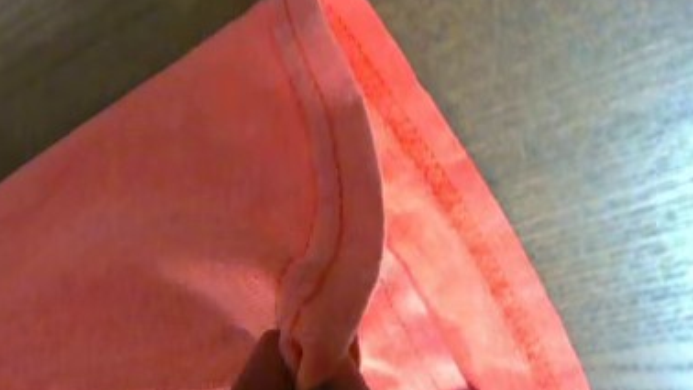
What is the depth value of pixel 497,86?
6.1 inches
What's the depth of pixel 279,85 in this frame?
5.8 inches
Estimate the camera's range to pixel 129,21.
6.2 inches
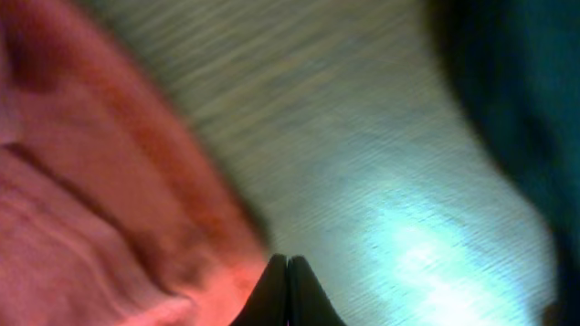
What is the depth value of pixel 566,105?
3.7 inches
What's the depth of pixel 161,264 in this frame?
4.0 inches
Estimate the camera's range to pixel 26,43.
3.3 inches
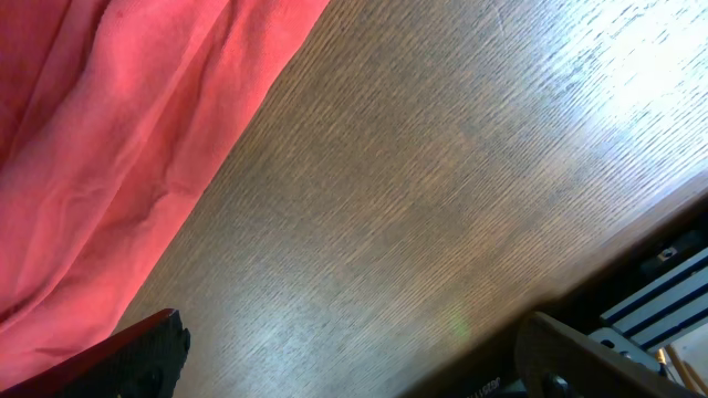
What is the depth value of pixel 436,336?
10.1 inches
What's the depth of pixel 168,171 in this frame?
7.1 inches
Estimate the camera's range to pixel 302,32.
5.9 inches
